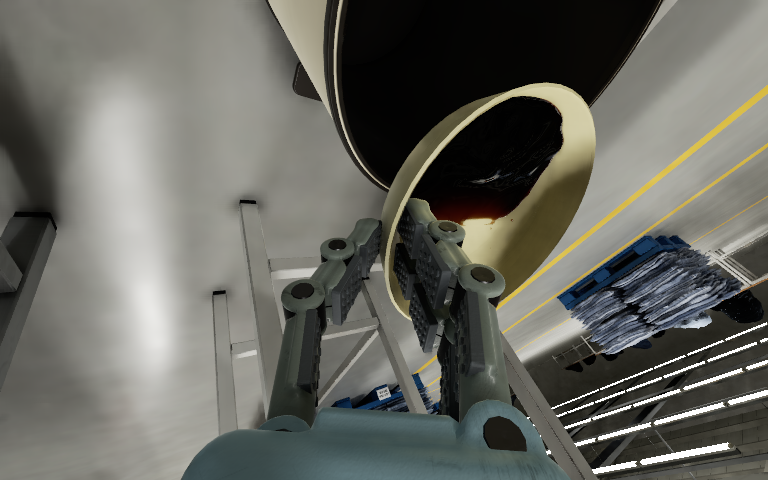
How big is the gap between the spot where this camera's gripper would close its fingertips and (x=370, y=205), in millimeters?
629

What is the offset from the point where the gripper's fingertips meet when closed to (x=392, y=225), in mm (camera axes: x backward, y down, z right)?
(20, -8, 1)

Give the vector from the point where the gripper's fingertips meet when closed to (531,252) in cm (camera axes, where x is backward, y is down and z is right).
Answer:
(-7.1, 0.8, 10.9)

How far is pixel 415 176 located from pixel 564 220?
0.143 meters

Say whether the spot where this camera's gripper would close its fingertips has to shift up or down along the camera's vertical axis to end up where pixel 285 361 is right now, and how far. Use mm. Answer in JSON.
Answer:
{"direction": "down", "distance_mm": 33}

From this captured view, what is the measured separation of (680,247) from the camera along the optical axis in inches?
98.78

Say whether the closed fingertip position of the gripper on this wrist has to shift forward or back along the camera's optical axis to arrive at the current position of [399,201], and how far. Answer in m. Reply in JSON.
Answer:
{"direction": "back", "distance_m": 0.022}

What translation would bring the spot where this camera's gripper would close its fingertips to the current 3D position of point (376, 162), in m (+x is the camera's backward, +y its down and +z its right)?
(-0.109, -0.071, -0.009)

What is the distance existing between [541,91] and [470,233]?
10.0 cm

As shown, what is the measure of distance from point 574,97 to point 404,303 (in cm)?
13.6

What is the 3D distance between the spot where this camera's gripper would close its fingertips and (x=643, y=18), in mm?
256

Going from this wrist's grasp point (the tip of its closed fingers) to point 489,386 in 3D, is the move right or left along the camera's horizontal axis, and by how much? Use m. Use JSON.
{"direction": "right", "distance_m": 0.022}

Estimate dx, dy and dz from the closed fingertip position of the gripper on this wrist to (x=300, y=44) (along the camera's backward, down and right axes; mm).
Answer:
(-69, -148, -65)

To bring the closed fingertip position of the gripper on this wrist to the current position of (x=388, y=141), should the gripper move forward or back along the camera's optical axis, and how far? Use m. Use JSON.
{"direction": "forward", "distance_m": 0.172}

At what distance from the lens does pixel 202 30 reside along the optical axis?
37.9cm

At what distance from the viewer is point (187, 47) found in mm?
386

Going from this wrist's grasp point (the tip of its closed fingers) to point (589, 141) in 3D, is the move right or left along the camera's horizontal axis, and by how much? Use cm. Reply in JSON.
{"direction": "right", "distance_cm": 11.5}

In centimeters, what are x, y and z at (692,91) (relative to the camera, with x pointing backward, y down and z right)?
(-95.2, -49.6, 103.0)

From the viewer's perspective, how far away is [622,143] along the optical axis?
3.395 feet

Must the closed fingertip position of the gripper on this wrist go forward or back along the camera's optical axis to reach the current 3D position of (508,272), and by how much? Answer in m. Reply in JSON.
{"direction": "forward", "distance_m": 0.074}
